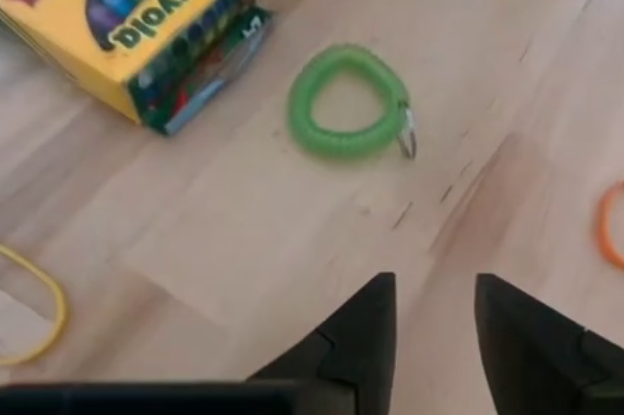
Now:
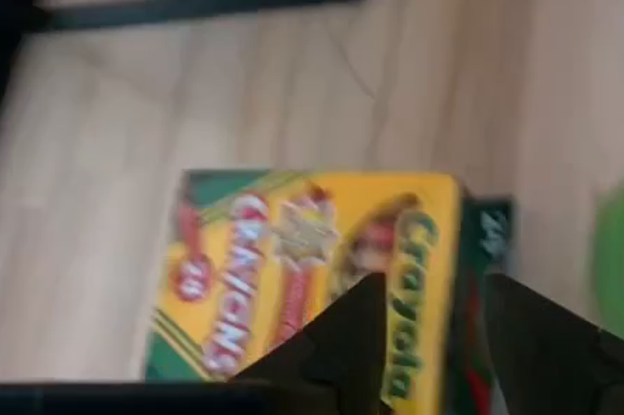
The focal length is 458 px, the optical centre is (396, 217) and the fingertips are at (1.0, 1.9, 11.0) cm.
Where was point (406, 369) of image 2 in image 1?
[140, 33]
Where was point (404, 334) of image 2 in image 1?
[155, 16]
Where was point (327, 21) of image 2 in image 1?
out of view
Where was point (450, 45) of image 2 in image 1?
out of view
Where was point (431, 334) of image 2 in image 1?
[173, 26]
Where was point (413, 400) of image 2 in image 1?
[133, 51]
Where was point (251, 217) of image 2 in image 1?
out of view
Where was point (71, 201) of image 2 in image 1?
out of view
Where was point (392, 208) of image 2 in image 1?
out of view
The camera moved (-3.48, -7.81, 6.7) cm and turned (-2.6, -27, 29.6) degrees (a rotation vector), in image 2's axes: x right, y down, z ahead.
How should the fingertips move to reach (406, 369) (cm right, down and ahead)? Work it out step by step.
Match in image 1: (140, 33)
Lens distortion: small
Without the rotation = (140, 33) rotated by (2.6, 27, -29.6) degrees = (318, 120)
Shift in y = 120 - 369 = -249 px
Pixels from centre = 120 - 217 = -97 px
Depth = (focal length * move down - pixels from centre * move ahead) / shift = (458 * (-7.81) - (-97) * 6.7) / (-249) = (-3576.98 - (-649.9)) / (-249) = -2927.08 / (-249) = 11.8 cm
Right of the camera = (x - centre x) * depth / focal length = (406 - 396) * 11.8 / 458 = 0.3 cm
Down from the camera = (y - centre y) * depth / focal length = (369 - 217) * 11.8 / 458 = 3.9 cm
Offset = (right, down, depth) - fingertips = (0.3, 3.9, 11.8) - (1.0, 1.9, 11.0) = (-0.7, 2.0, 0.8) cm
If I closed now, would that point be between the fingertips? no
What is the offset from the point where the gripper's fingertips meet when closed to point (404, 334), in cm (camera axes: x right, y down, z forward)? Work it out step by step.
Match in image 1: (155, 16)
Lens distortion: small
Without the rotation = (155, 16) rotated by (2.6, 27, -29.6) degrees = (320, 100)
Shift in y = 100 - 334 = -234 px
Pixels from centre = 100 - 217 = -117 px
Depth = (focal length * move down - pixels from centre * move ahead) / shift = (458 * (-7.81) - (-117) * 6.7) / (-234) = (-3576.98 - (-783.9)) / (-234) = -2793.08 / (-234) = 11.9 cm
Right of the camera = (x - centre x) * depth / focal length = (404 - 396) * 11.9 / 458 = 0.2 cm
Down from the camera = (y - centre y) * depth / focal length = (334 - 217) * 11.9 / 458 = 3.0 cm
Offset = (right, down, depth) - fingertips = (0.2, 3.0, 11.9) - (1.0, 1.9, 11.0) = (-0.8, 1.1, 0.9) cm
If I closed now, would that point be between the fingertips? maybe
